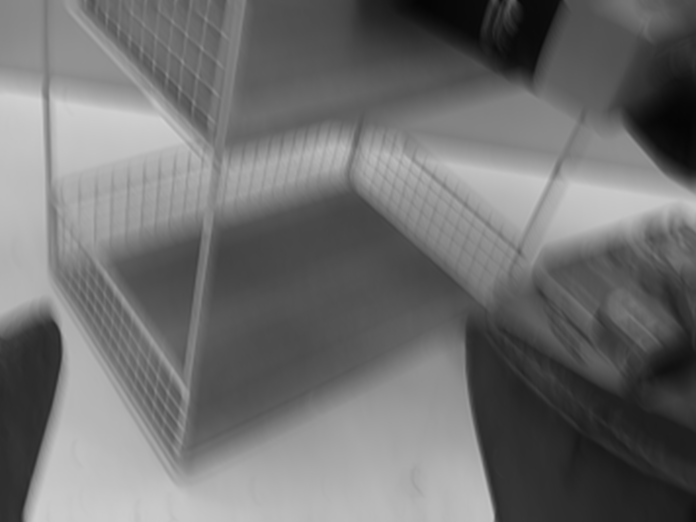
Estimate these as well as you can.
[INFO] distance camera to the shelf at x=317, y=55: 38.7 centimetres.
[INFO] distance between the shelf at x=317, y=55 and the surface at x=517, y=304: 27.8 centimetres.
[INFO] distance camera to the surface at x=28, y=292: 55.0 centimetres.
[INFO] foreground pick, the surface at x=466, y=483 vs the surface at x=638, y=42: The surface at x=638, y=42.
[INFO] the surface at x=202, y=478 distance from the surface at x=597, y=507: 41.7 centimetres.
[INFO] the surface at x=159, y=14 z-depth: 39.6 centimetres.
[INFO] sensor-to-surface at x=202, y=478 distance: 47.6 centimetres.
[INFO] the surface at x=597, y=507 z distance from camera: 9.0 centimetres.
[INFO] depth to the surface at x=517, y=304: 58.5 centimetres.
